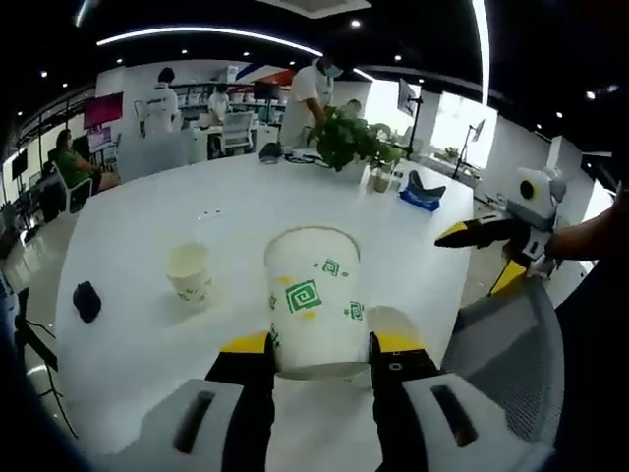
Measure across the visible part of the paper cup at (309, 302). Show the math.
Actual size ≈ 5.0 cm
Endpoints: (268, 305), (360, 299)
Size in pixels = √((360 - 268)² + (305 - 299)²) = 92 px
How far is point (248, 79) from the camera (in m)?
4.231
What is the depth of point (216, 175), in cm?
76.2
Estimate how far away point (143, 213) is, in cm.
45.9
